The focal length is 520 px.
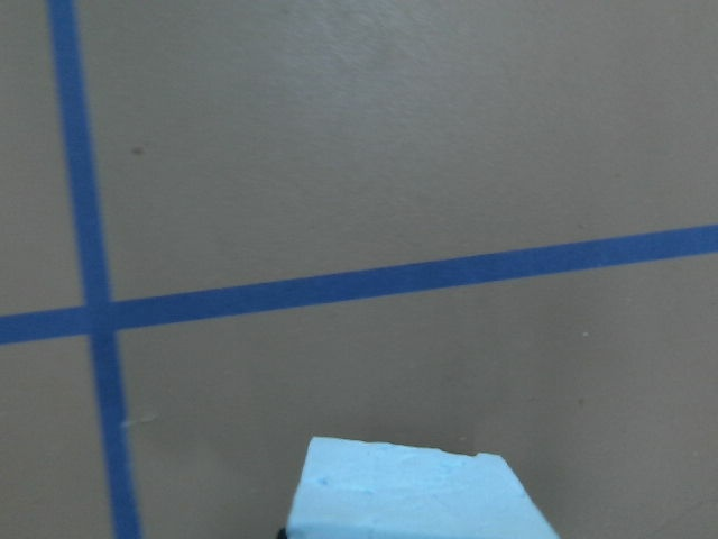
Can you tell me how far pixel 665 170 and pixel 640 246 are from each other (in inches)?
1.21

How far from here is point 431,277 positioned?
0.641 feet

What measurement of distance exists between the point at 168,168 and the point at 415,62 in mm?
102

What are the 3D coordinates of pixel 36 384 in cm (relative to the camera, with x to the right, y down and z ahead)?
(-12.0, 4.3, 19.2)

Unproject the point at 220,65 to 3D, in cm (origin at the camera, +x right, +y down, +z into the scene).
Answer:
(-5.3, -7.7, 19.7)

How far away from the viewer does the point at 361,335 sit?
7.66 inches

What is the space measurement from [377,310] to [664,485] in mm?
127

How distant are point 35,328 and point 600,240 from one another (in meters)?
0.214

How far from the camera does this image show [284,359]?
0.194m

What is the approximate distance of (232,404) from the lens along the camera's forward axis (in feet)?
0.633

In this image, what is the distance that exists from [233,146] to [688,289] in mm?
180

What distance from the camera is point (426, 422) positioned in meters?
0.194

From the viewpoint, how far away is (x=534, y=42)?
199 millimetres

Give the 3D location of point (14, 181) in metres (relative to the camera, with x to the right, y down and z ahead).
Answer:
(-0.130, -0.032, 0.194)

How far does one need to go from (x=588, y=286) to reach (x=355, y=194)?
9.5cm

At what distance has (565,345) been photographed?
195 mm

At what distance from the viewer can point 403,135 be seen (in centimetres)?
19.8

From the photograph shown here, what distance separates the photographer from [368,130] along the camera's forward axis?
198 millimetres
